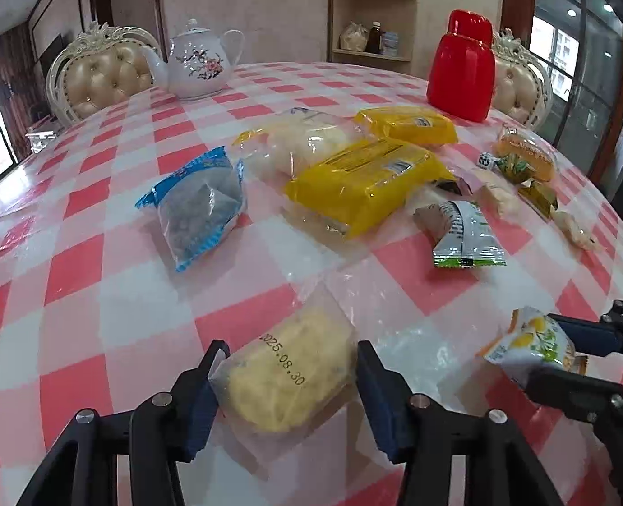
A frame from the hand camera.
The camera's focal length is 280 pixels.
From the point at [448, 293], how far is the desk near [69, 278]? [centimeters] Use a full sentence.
The point at [448, 293] and the desk near [69, 278] are 25.6 cm apart.
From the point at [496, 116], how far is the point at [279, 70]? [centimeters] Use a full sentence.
The point at [496, 116] and the point at [279, 70] are 56.6 cm apart.
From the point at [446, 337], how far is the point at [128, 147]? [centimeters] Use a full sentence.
The point at [446, 337] and the point at [128, 147] are 39.6 cm apart.
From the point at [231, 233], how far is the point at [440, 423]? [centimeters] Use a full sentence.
The point at [231, 233] and the point at [440, 423] are 15.9 cm apart.
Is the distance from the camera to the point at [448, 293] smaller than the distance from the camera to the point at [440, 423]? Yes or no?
no
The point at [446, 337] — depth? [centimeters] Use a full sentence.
Seen from the camera, the point at [446, 337] lies at a depth of 13.2 cm.
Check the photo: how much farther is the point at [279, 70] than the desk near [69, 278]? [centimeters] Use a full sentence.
The distance from the camera to the point at [279, 70] exceeds that to the desk near [69, 278] by 47.7 cm.
